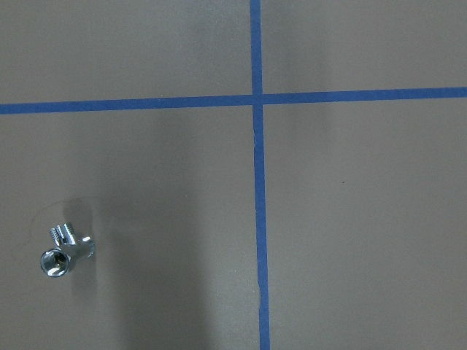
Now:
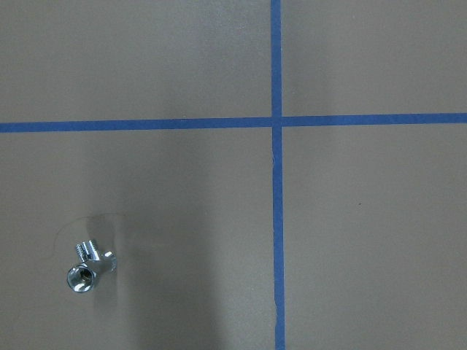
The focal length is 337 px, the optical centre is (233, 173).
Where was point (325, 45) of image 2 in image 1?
[306, 19]
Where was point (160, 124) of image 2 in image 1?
[137, 103]
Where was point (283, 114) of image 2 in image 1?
[264, 92]
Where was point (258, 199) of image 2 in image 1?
[240, 180]
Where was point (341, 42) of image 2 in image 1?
[323, 16]
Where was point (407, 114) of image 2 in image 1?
[391, 89]
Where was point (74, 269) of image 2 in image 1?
[47, 253]
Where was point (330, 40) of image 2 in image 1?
[311, 14]
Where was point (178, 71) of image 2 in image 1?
[154, 49]
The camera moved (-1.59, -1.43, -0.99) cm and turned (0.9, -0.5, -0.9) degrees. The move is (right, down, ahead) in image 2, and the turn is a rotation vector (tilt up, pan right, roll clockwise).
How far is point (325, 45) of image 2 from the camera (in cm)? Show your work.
Same point in image 1: (306, 19)
Lens distortion: small
Corrected for the turn = (306, 19) rotated by (-0.9, 0.5, 0.9) degrees = (311, 26)
Disparity in y = 26 - 45 = -19 px
Pixels from centre = 26 - 173 = -147 px
Depth = (focal length * move down - pixels from centre * move ahead) / disparity = (337 * (-1.43) - (-147) * (-0.99)) / (-19) = (-481.91 - 145.53) / (-19) = -627.44 / (-19) = 33.0 cm
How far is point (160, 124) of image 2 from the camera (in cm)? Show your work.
Same point in image 1: (137, 103)
Lens distortion: small
Corrected for the turn = (137, 103) rotated by (-0.9, 0.5, 0.9) degrees = (142, 107)
Disparity in x = 142 - 160 = -18 px
Pixels from centre = 142 - 233 = -91 px
Depth = (focal length * move right - pixels from centre * move ahead) / disparity = (337 * (-1.59) - (-91) * (-0.99)) / (-18) = (-535.83 - 90.09) / (-18) = -625.92 / (-18) = 34.8 cm
